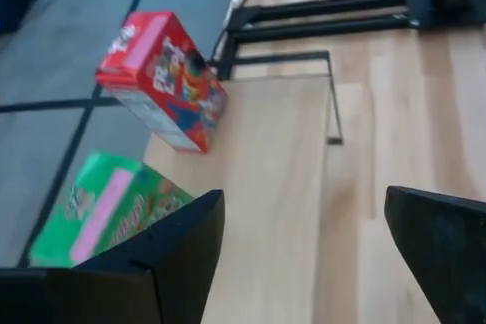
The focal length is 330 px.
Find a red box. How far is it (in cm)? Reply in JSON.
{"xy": [164, 80], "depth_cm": 26.6}
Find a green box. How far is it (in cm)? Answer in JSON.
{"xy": [101, 212], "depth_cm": 18.8}
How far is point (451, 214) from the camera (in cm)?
7.5
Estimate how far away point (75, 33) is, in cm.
251.6
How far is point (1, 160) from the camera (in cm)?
198.0
